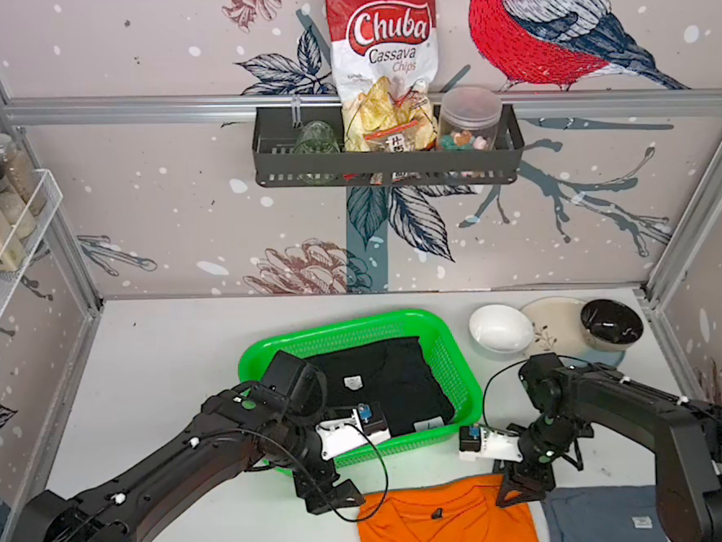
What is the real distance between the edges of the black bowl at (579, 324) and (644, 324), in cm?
12.2
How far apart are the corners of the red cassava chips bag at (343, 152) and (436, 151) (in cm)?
14.5
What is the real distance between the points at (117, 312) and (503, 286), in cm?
82.1
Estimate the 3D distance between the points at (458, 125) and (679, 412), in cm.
48.9
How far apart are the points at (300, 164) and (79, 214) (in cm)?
49.3
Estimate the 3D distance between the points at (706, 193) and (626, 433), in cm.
65.7
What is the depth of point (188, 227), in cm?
117.0
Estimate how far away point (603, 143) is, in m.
1.053
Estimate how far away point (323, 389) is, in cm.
73.0
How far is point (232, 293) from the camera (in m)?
1.271
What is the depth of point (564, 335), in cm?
115.4
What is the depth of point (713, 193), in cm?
105.8
